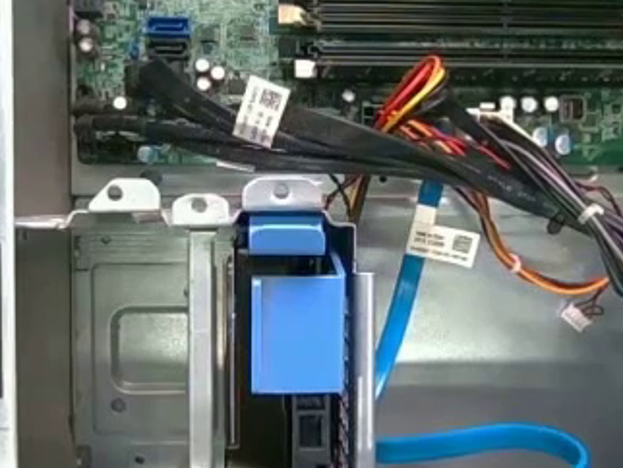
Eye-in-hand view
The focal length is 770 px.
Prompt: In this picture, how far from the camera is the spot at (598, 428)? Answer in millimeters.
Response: 341 mm

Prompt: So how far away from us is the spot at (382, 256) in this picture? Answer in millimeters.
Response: 328 mm

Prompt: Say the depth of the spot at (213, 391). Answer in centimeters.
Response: 17.2 cm

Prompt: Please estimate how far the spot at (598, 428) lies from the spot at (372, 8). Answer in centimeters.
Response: 20.6 cm

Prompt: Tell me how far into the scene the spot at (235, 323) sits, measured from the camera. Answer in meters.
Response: 0.173 m

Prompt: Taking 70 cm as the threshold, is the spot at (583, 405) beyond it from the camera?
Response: no

